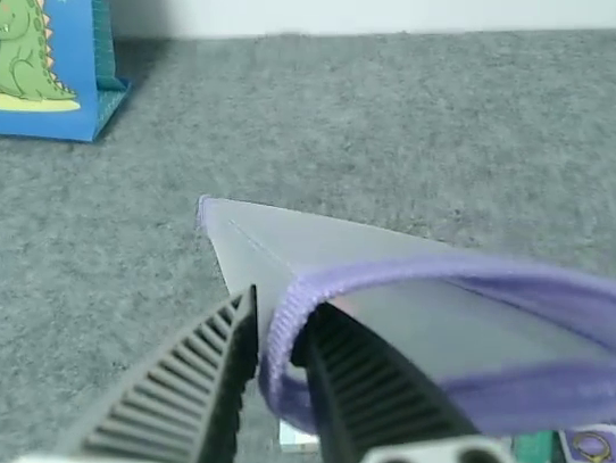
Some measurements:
The depth of the blue dinosaur bag near (17, 40) is 38.0cm.
The real-world distance between the spot at (343, 427) and the blue dinosaur bag near (17, 40) is approximately 41.0cm.
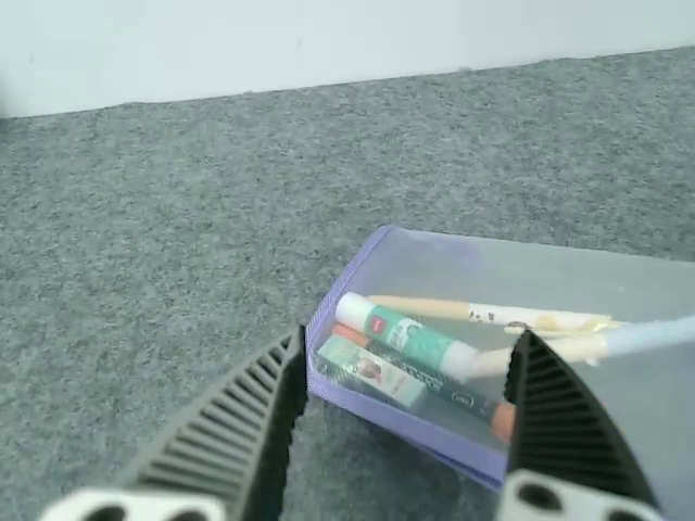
The depth of the green-and-white glue stick near (407, 334) is 26.2cm.
The real-world distance between the yellow pencil near (478, 313) and the green-and-white glue stick near (407, 334) is approximately 4.1cm.
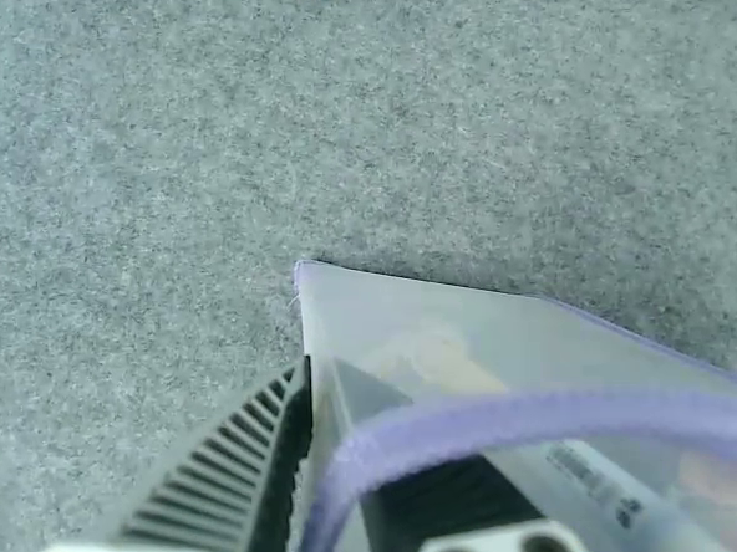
The depth of the spot at (428, 34) is 31.8cm.
The real-world distance between the spot at (544, 291) and the spot at (692, 95) is approximately 14.4cm.
